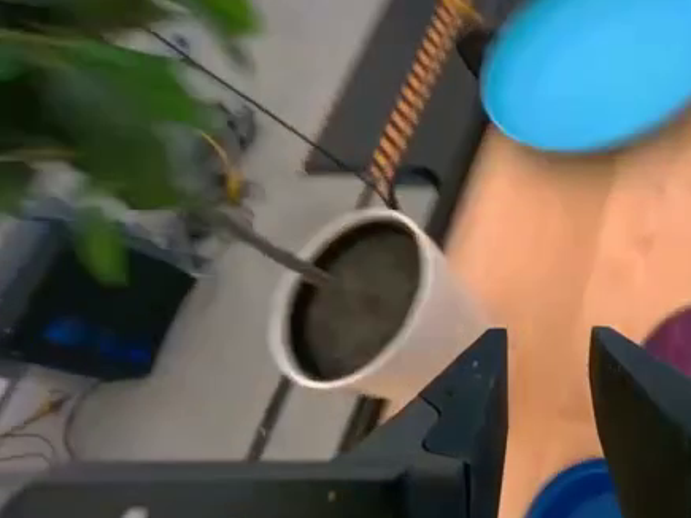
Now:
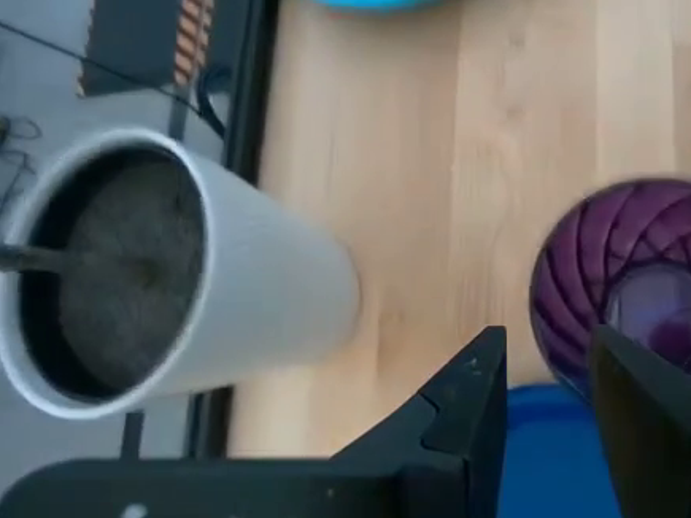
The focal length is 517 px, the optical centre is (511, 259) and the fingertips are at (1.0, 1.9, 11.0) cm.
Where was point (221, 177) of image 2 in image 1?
[436, 253]
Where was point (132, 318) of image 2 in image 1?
[354, 332]
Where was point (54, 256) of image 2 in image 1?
[325, 277]
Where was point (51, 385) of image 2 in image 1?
[297, 361]
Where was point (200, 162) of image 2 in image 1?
[428, 241]
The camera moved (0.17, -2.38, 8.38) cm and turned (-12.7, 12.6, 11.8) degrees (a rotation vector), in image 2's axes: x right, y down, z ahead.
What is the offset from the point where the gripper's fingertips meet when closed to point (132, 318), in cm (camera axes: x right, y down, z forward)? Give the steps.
Match in image 1: (354, 332)
Lens distortion: small
Corrected for the turn = (354, 332) rotated by (12.7, -12.6, -11.8) degrees = (231, 264)
Parallax in x = 231 - 132 = 99 px
Pixels from centre = 231 - 511 = -280 px
Depth = (focal length * move right - pixels from centre * move ahead) / parallax = (517 * 0.17 - (-280) * 8.38) / 99 = (87.89 - (-2346.4)) / 99 = 2434.29 / 99 = 24.6 cm
Right of the camera: about -18.3 cm
Down from the camera: about 2.8 cm
From the fingertips = (right, down, depth) - fingertips = (-18.3, 2.8, 24.6) - (1.0, 1.9, 11.0) = (-19.3, 0.9, 13.6) cm
If I closed now, would that point be between the fingertips? no
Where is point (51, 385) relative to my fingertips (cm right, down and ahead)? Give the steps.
Match in image 1: (297, 361)
Lens distortion: small
Corrected for the turn = (297, 361) rotated by (12.7, -12.6, -11.8) degrees = (175, 308)
Parallax in x = 175 - 51 = 124 px
Pixels from centre = 175 - 511 = -336 px
Depth = (focal length * move right - pixels from centre * move ahead) / parallax = (517 * 0.17 - (-336) * 8.38) / 124 = (87.89 - (-2815.68)) / 124 = 2903.57 / 124 = 23.4 cm
Right of the camera: about -21.1 cm
Down from the camera: about 5.8 cm
From the fingertips = (right, down, depth) - fingertips = (-21.1, 5.8, 23.4) - (1.0, 1.9, 11.0) = (-22.1, 3.9, 12.4) cm
If I closed now, would that point be between the fingertips? no
